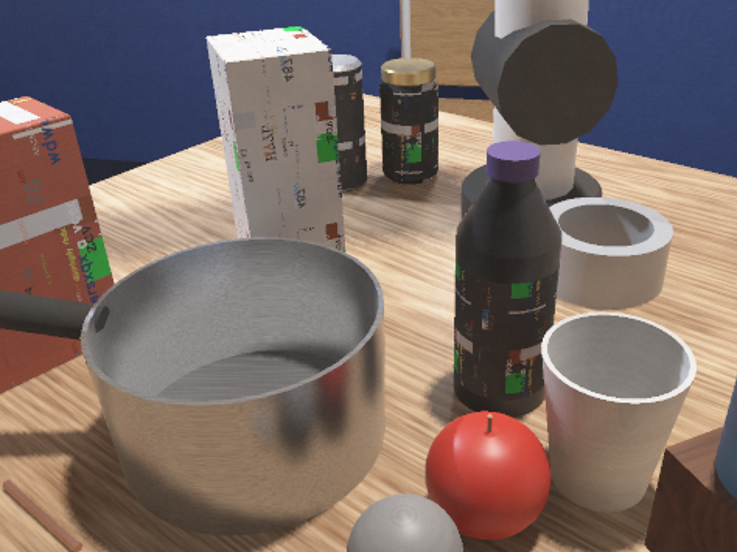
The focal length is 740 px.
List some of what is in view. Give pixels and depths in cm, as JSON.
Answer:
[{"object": "box", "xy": [279, 134], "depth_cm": 48.1}, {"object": "bottle", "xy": [506, 286], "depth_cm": 42.2}]

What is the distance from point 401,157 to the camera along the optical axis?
0.773 meters

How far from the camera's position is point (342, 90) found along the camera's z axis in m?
0.724

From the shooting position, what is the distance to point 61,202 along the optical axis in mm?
503

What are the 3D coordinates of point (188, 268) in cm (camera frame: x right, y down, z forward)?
(-11.9, -0.5, 49.3)

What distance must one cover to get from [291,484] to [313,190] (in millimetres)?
205

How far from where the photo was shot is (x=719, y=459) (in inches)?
9.78

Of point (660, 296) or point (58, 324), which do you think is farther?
point (660, 296)

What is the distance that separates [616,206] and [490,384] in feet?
0.804

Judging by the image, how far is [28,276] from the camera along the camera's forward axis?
19.86 inches

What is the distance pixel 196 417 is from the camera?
35.9cm

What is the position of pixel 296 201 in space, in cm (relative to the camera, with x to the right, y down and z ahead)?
(-5.0, -5.1, 50.8)

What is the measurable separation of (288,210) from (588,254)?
229 mm

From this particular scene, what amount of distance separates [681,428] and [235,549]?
0.279m

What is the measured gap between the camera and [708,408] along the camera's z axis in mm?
471

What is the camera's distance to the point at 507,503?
14.17 inches
